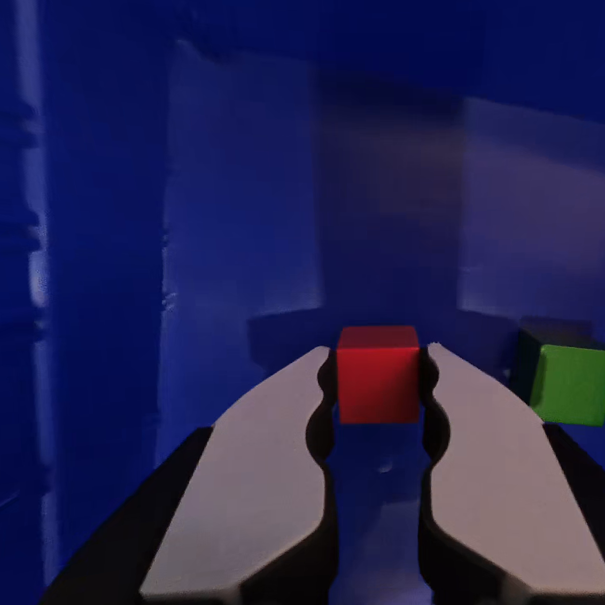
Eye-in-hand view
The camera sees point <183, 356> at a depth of 0.175 m.
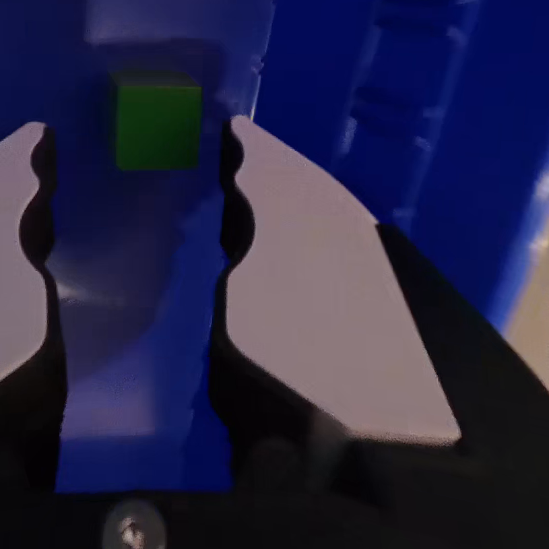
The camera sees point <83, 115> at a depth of 0.160 m.
